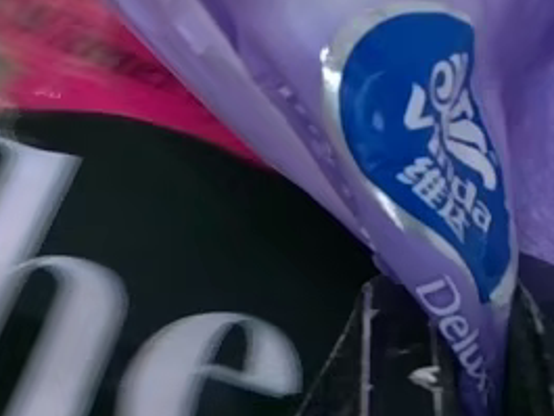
Which is at a greater distance from the camera, the spot at (208, 168) or the spot at (536, 402)?

spot at (208, 168)

Is the spot at (350, 103) or is the spot at (67, 113) the farther one from the camera?

spot at (67, 113)

depth from camera for the spot at (36, 101)
Give it in inches. Digits only.

4.6

Tell me the distance between the spot at (3, 318) and the spot at (208, 168). Give it in inches. Digits only.

1.2

Tell me the distance from the viewpoint to the spot at (224, 387). Give it in inches. Digits only.

4.1

What depth would a depth sensor at the camera report for the spot at (3, 318) (inches)? Digits only.

4.2

How far is the spot at (67, 113) to the spot at (36, 101) (inches)? Digits only.

0.2

Q: distance between the spot at (350, 103) and the spot at (224, 387) (inches)? Digits only.

1.9

